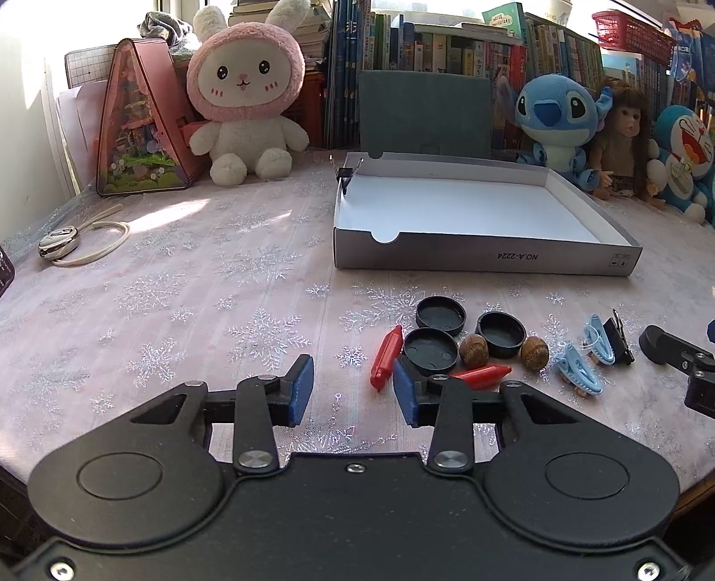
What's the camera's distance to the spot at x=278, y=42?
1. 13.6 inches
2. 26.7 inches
1. 13.6 inches
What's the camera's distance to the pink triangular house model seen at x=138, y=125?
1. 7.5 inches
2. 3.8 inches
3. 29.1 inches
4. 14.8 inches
4. 14.8 inches
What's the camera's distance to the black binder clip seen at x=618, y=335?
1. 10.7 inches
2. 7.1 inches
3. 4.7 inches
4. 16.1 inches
2. 7.1 inches
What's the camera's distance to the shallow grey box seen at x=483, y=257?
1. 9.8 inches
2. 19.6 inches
1. 9.8 inches
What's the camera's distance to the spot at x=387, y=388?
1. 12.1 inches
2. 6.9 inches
2. 6.9 inches
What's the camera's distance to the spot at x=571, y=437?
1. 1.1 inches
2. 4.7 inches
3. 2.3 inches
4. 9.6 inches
3. 2.3 inches
